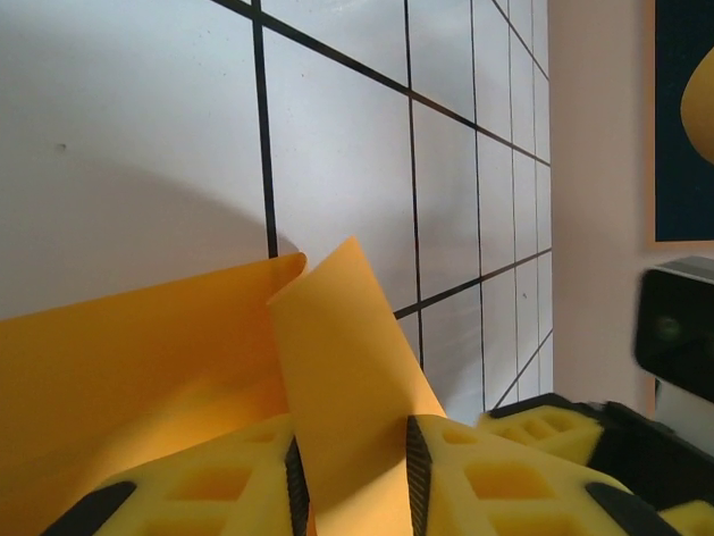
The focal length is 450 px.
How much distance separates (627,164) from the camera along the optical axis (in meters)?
0.558

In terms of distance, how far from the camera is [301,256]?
0.462 ft

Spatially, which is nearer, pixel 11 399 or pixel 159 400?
pixel 11 399

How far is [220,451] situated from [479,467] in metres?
0.042

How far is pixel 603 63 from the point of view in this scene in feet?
1.834

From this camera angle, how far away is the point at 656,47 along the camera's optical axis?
53.4 cm

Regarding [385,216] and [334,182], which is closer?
[334,182]

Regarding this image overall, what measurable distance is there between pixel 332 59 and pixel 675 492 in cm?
18.8

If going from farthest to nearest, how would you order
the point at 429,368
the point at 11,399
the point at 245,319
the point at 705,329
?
the point at 429,368 → the point at 705,329 → the point at 245,319 → the point at 11,399

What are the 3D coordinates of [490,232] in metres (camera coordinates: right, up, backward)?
(0.096, 0.026, -0.322)

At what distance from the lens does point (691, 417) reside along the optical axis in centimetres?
16.0

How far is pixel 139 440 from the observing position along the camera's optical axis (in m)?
0.095

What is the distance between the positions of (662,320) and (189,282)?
16.0 centimetres

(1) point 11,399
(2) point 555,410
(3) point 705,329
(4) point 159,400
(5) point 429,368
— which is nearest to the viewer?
(1) point 11,399

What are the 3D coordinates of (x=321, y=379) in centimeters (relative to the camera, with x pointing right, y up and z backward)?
(-0.6, -2.0, -7.9)

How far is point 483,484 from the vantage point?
0.071m

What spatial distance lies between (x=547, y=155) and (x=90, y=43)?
1.723 feet

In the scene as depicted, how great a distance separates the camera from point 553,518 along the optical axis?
57 millimetres

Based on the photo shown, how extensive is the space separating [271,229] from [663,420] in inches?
6.39

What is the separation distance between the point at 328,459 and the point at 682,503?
13.8cm

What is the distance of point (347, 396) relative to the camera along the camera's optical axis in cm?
8.3

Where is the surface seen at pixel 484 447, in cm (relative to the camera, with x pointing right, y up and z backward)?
(2.1, -3.0, -7.4)

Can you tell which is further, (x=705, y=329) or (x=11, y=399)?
(x=705, y=329)
